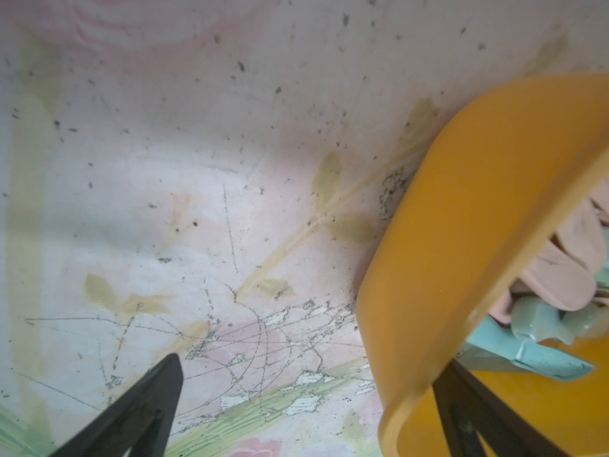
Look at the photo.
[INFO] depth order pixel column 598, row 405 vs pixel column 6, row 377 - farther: Pixel column 598, row 405
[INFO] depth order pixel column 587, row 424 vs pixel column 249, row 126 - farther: Pixel column 587, row 424
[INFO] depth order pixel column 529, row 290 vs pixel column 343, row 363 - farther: Pixel column 343, row 363
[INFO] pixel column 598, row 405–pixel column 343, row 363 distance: 0.17 m
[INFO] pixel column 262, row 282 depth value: 0.13 m
